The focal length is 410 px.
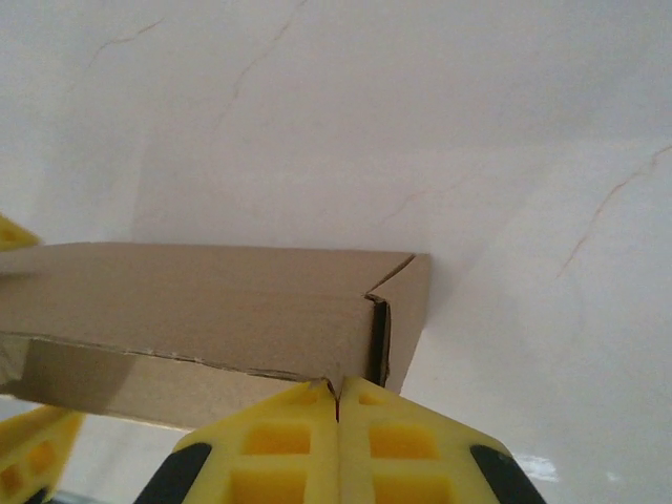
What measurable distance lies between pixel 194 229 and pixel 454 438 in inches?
11.97

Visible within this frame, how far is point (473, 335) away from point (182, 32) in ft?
1.095

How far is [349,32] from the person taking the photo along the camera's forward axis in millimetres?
296

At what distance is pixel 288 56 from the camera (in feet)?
1.023

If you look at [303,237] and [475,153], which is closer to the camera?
[475,153]

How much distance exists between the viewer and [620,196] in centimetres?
23.7

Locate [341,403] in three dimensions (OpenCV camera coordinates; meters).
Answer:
(0.001, 0.029, 0.078)

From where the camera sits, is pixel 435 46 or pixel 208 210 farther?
pixel 208 210

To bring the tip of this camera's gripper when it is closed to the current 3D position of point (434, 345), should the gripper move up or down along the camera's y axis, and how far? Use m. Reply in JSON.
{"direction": "down", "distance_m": 0.028}

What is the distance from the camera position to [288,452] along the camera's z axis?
0.072 m

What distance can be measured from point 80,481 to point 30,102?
36.5cm

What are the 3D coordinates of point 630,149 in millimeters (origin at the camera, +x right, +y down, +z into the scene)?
(171, -59, 236)

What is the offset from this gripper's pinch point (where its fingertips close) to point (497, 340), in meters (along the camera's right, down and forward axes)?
(0.101, 0.022, 0.163)

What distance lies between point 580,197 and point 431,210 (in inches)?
3.45

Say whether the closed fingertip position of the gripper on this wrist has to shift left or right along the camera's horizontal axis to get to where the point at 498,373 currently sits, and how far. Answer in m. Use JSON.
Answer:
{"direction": "right", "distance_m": 0.101}

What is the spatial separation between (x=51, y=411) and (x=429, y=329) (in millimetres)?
207

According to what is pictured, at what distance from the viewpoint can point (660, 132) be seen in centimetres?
23.1

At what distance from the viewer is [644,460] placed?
0.229 metres

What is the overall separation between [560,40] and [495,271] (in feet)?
0.482

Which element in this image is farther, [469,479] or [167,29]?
[167,29]

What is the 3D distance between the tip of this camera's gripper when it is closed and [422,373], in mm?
192

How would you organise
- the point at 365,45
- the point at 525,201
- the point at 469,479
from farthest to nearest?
1. the point at 365,45
2. the point at 525,201
3. the point at 469,479

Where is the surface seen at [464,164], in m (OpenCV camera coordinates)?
(0.085, -0.057, 0.266)

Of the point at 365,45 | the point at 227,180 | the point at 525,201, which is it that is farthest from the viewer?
the point at 227,180

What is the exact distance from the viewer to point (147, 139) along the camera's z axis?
35.4cm

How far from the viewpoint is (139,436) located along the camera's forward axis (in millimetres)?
348

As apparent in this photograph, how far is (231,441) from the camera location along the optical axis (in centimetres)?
6.5
